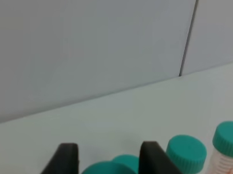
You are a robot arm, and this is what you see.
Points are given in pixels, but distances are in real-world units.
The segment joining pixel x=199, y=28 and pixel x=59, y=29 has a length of 19.1 cm.
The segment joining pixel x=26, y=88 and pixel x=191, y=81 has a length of 22.3 cm.
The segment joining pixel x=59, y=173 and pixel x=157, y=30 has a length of 32.9 cm.
